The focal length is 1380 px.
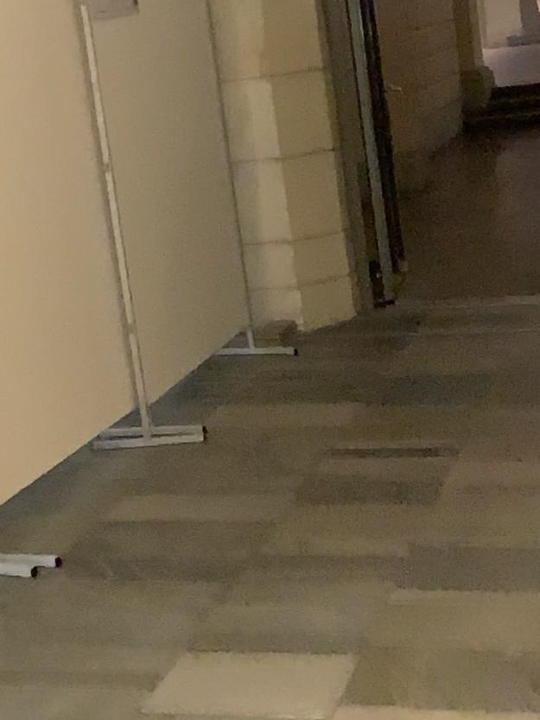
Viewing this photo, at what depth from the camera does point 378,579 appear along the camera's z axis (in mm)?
3732

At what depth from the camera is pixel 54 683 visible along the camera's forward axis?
3385 mm

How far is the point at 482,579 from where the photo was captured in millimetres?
3653

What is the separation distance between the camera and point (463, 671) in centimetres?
320

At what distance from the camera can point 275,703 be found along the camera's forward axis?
316 cm

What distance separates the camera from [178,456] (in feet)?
16.2
